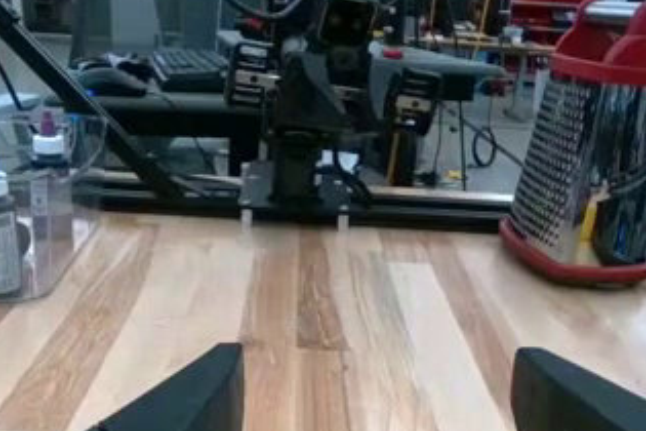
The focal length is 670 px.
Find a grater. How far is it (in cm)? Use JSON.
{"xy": [595, 154], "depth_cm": 60.6}
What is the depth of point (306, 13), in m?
0.575
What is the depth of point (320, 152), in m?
0.744
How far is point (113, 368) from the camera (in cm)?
44.6
